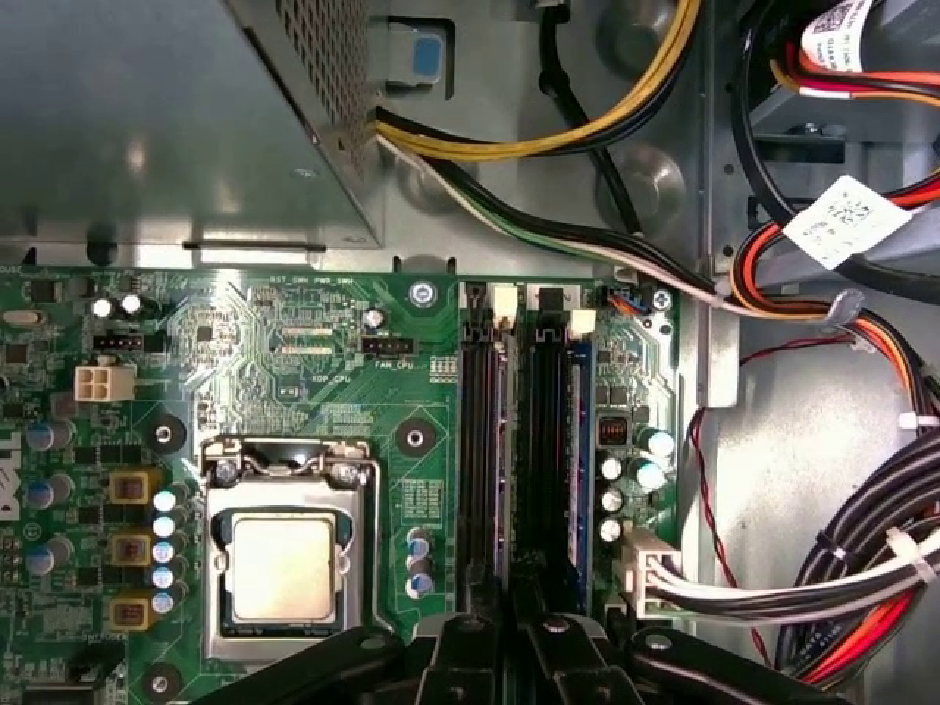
> How wide should I open the fingers to get around the silver processor in centimetres? Roughly is fine.
Looks like 3 centimeters.
> Which of the two, the grey power supply or the green motherboard, is further from the camera?
The green motherboard is further away.
> Estimate the camera's range to the blue-green memory stick. In centimetres, please. Roughly is fine.
Looks like 16 centimeters.
> what is distance of the silver processor to the camera
In centimetres, please. Roughly is fine.
That's 17 centimeters.
